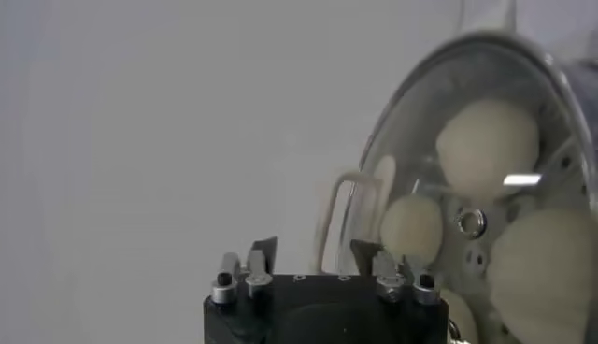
Depth check: which is nearer the camera, the point at (x=252, y=178) or the point at (x=249, y=308)? Reply in plain English.
Answer:
Between the point at (x=252, y=178) and the point at (x=249, y=308), the lens is nearest to the point at (x=249, y=308).
Estimate the distance that separates the point at (x=65, y=201) and the point at (x=294, y=205). Reply in plain English.
Answer:
The 3D distance between the point at (x=65, y=201) and the point at (x=294, y=205) comes to 387 millimetres.
Find the depth of the point at (x=294, y=205). Reply in plain English.
Answer:
The camera sees the point at (x=294, y=205) at a depth of 596 millimetres.
Report the depth value at the point at (x=65, y=201). Reply in plain English.
Answer:
Along the camera's viewing axis, the point at (x=65, y=201) is 502 millimetres out.
How far away from the viewer does the point at (x=73, y=60) sit? Reply in plain English.
Answer:
From the look of it, the point at (x=73, y=60) is 518 millimetres from the camera.
Judging from the image, how far is the point at (x=252, y=178) from the point at (x=73, y=60)? Reply in plain English.
Answer:
A straight line from the point at (x=252, y=178) to the point at (x=73, y=60) would be 362 millimetres long.
Has the point at (x=20, y=73) got more than 1000 millimetres of space between it and the camera? (Y/N)
Answer:
N.
How far does the camera sit from the point at (x=354, y=138)? Reply in plain English.
Answer:
Seen from the camera, the point at (x=354, y=138) lies at a depth of 634 millimetres.
